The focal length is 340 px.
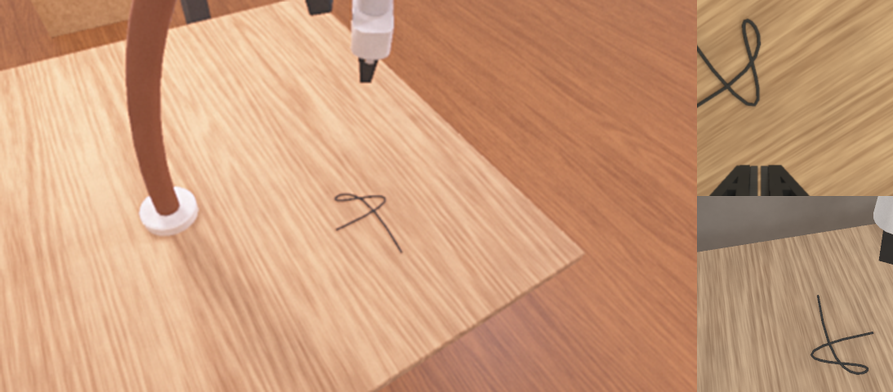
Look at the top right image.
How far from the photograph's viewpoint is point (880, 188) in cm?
42.1

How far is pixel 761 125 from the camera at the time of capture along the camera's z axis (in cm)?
37.7

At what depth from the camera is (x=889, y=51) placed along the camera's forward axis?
0.375 metres

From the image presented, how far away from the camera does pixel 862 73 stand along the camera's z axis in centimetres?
37.8
